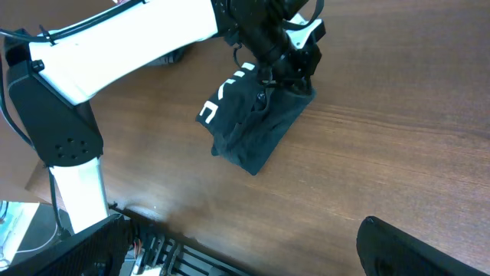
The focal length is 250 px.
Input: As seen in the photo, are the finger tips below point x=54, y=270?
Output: No
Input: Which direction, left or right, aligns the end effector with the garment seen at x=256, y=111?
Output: Right
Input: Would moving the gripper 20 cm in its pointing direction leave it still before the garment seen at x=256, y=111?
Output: Yes
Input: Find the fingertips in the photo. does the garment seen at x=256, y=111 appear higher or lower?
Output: Higher
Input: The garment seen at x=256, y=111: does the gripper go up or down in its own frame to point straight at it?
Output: Down
